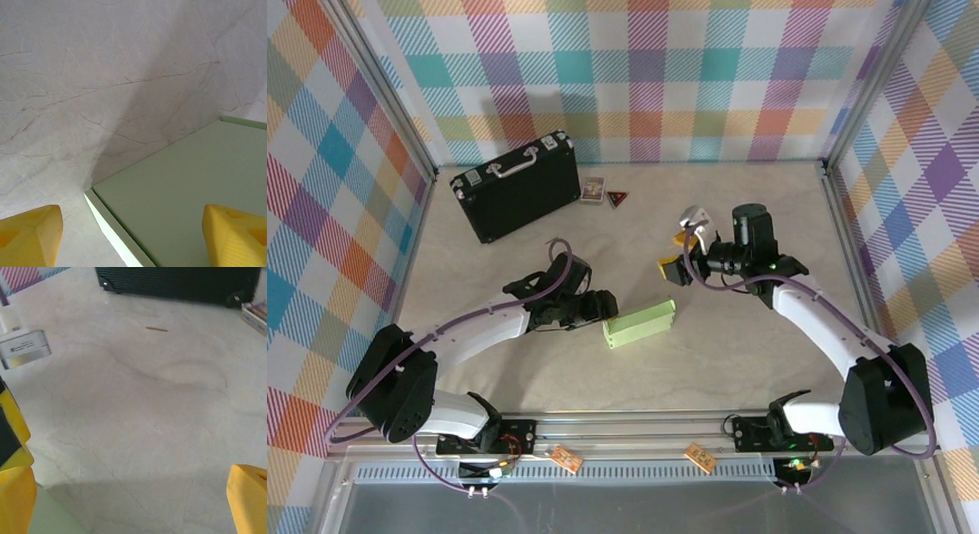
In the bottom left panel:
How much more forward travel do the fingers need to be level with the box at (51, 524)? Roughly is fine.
5 in along the approach axis.
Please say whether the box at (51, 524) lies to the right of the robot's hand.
no
